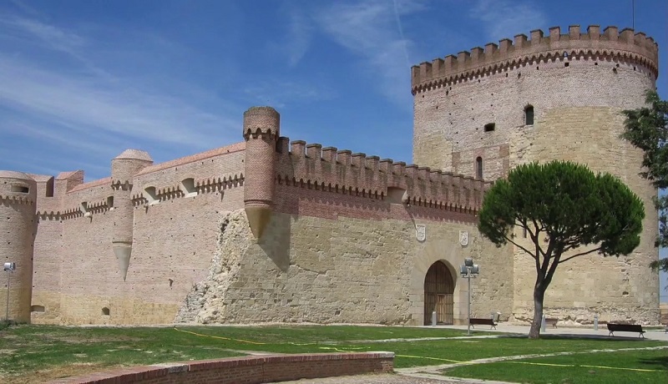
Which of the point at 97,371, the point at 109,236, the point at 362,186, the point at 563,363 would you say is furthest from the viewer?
the point at 109,236

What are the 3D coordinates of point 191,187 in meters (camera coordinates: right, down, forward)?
(-5.82, -0.19, 30.88)

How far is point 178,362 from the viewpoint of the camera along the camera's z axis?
11828 millimetres

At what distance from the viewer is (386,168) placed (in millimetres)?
31266

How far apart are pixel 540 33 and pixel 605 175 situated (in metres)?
12.1

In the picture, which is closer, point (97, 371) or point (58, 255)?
point (97, 371)

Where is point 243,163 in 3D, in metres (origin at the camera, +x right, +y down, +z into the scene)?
(-3.30, -1.05, 27.50)

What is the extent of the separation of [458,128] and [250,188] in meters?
15.0

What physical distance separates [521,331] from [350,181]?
28.7 feet

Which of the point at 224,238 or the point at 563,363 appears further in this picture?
the point at 224,238

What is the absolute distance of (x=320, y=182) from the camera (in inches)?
1136

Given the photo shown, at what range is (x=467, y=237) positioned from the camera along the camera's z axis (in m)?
34.2

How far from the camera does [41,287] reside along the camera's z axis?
41969 millimetres

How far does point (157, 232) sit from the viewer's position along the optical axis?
32.7 metres

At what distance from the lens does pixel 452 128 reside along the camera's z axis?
1517 inches

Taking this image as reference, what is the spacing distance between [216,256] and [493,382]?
1581cm

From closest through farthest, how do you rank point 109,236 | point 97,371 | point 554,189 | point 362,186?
1. point 97,371
2. point 554,189
3. point 362,186
4. point 109,236

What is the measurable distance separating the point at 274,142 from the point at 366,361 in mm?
13749

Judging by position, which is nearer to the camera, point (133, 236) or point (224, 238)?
point (224, 238)

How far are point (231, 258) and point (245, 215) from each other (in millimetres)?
1587

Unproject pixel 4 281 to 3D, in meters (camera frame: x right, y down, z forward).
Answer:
(-17.72, 4.83, 40.66)

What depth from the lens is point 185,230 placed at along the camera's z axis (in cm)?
3066

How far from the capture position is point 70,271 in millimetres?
40281
